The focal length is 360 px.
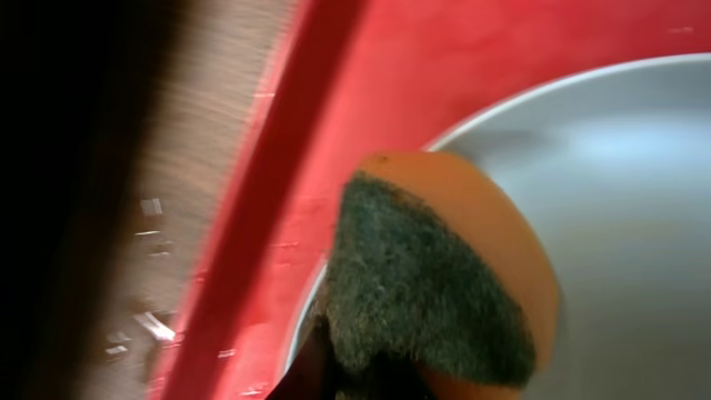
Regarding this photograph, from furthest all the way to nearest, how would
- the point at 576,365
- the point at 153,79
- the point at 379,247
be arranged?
the point at 153,79, the point at 576,365, the point at 379,247

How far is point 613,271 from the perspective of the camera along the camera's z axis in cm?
9.2

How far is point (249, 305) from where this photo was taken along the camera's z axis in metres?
0.12

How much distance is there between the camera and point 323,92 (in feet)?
0.36

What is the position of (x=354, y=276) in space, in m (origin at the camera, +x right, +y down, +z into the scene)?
(0.000, 0.015, 0.071)

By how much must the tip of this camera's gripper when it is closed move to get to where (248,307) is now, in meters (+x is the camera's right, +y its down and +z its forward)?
(-0.034, 0.000, 0.020)

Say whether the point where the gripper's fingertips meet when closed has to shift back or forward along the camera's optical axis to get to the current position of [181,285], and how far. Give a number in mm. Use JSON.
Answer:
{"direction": "forward", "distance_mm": 27}

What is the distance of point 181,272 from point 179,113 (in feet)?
0.18

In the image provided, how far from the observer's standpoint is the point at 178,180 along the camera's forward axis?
0.12 meters

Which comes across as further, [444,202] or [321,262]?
[321,262]

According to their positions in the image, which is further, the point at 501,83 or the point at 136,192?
the point at 136,192

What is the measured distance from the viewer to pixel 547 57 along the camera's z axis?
3.99 inches

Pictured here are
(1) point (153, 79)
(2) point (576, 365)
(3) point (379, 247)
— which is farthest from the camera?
(1) point (153, 79)

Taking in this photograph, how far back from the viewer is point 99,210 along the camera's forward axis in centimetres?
12.8

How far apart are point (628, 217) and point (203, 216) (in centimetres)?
12.5

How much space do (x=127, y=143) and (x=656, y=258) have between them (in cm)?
16.4

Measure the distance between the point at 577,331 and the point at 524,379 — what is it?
0.02 m

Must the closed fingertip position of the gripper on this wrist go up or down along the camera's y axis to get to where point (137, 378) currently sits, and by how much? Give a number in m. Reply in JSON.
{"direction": "down", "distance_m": 0.029}

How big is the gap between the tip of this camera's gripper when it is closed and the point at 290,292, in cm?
2.7

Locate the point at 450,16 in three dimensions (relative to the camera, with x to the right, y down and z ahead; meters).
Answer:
(0.028, -0.054, 0.105)

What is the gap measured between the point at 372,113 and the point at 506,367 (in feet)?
0.25

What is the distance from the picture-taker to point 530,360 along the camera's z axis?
0.292 ft

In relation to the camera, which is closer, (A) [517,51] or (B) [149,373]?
(A) [517,51]

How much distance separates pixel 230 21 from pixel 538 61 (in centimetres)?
9.7

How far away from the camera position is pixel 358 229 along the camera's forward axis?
73mm

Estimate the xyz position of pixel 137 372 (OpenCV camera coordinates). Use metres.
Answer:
(-0.077, 0.061, 0.126)

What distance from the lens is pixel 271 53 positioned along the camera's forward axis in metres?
0.12
